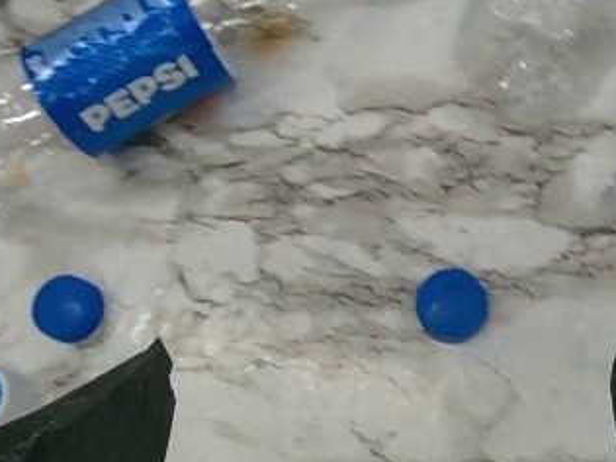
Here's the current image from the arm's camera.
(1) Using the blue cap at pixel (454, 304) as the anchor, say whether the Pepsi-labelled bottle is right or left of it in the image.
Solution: left
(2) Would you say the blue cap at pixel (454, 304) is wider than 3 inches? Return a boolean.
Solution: false
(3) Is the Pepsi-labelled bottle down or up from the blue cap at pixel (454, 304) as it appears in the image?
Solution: up
